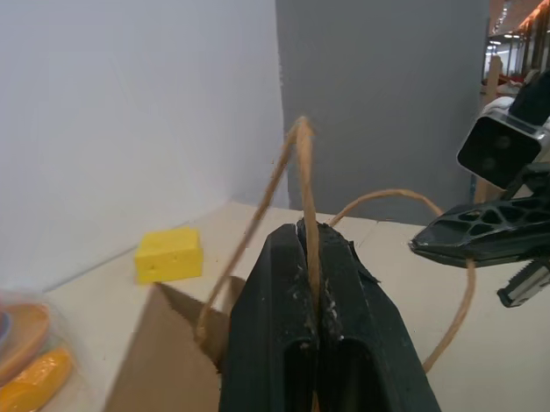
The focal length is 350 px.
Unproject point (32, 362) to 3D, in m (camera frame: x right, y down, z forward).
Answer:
(-0.246, 0.159, 0.347)

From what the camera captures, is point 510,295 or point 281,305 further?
point 510,295

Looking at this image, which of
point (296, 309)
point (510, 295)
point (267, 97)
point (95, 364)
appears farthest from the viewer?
point (267, 97)

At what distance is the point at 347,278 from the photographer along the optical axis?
0.07 meters

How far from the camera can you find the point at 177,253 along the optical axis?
531 millimetres

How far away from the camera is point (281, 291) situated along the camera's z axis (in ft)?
0.20

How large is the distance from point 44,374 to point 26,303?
0.14 m

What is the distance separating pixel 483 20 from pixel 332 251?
1.02 meters

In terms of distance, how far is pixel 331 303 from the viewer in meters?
0.06

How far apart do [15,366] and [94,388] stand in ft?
0.25

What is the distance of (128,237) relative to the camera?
0.66m

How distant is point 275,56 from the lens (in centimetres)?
92.9

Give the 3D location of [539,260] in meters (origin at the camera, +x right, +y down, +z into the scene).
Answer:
(0.117, 0.024, 0.153)

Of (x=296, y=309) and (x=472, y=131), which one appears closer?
(x=296, y=309)

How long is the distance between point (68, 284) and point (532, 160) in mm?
622

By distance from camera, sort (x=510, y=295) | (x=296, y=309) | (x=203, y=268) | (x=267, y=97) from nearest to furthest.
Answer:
(x=296, y=309) < (x=510, y=295) < (x=203, y=268) < (x=267, y=97)

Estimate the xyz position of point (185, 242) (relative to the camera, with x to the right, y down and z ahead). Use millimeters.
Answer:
(-142, 58, 553)

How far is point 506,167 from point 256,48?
2.546 ft

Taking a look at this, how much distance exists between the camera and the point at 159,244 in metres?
0.56

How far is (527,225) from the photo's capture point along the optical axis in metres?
0.16

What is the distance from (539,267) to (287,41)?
0.91 m

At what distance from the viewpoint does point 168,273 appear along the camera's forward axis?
0.54 m

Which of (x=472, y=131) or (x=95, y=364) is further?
(x=95, y=364)
